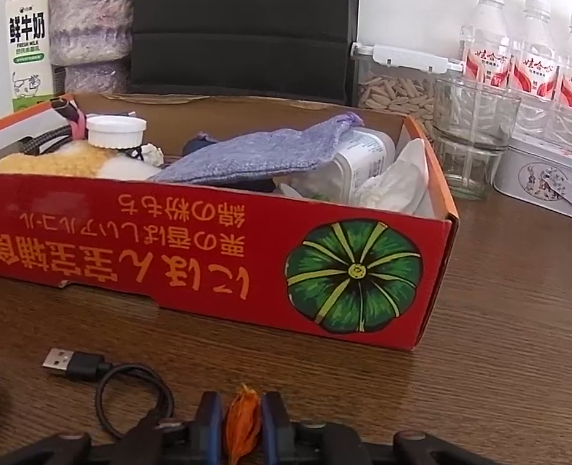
**Question:** Distance of the point at (324, 230) from the lens? Tell me briefly.
**Answer:** Maybe 18.7 cm.

**Question:** Give me the range from the camera to the point at (409, 230). Tell me briefly.
**Answer:** Roughly 18.1 cm.

**Question:** Report the point-to-point distance between the point at (506, 16) and the point at (409, 230). Tell me briefly.
**Answer:** Straight line: 43.8 cm.

**Question:** How far does the camera sit from the point at (506, 16)? Tell me briefly.
**Answer:** Looks like 45.6 cm.

**Question:** What's the camera's distance to the point at (103, 223)? Answer in a sentence.
**Answer:** It's roughly 20.3 cm from the lens.

**Question:** Let me check the distance from the point at (166, 371) to the point at (103, 223). Tell me briefly.
**Answer:** Somewhere around 7.6 cm.

